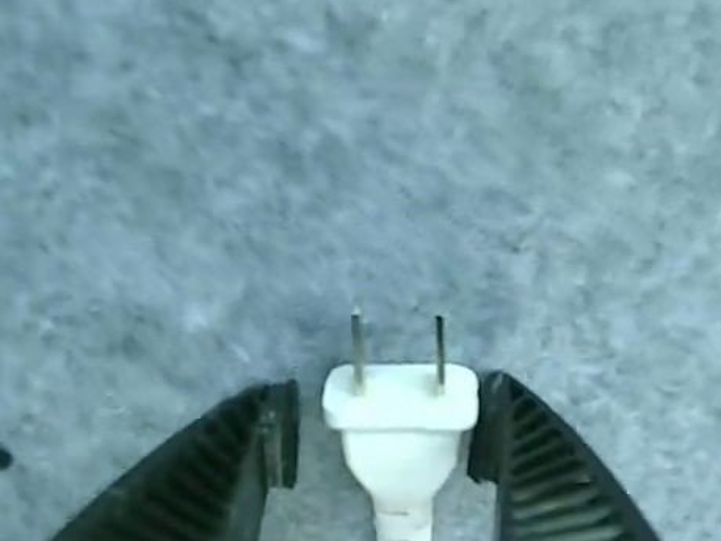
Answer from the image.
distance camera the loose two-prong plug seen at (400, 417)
Roughly 0.106 m from the viewpoint.
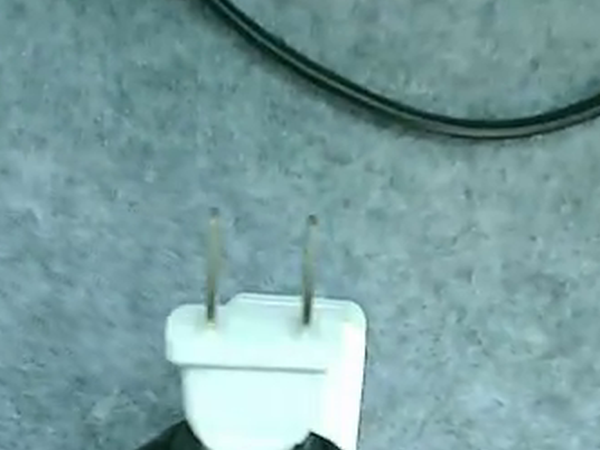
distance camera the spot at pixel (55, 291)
Roughly 0.175 m from the viewpoint.
